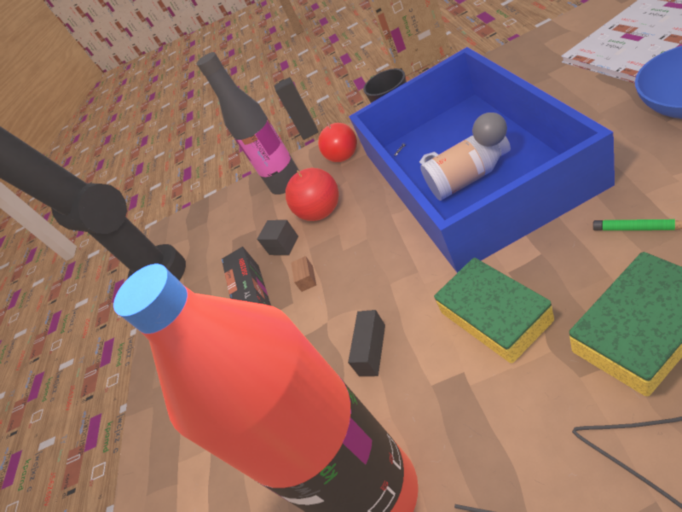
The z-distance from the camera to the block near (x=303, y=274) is 628 millimetres.
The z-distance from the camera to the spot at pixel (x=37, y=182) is 601 millimetres.
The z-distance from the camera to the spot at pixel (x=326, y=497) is 329 millimetres.
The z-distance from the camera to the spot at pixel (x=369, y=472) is 346 millimetres.
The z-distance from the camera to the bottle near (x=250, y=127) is 716 millimetres.
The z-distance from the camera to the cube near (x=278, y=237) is 676 millimetres.
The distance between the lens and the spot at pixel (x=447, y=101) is 753 millimetres.
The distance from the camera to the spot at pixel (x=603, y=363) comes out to 415 millimetres.
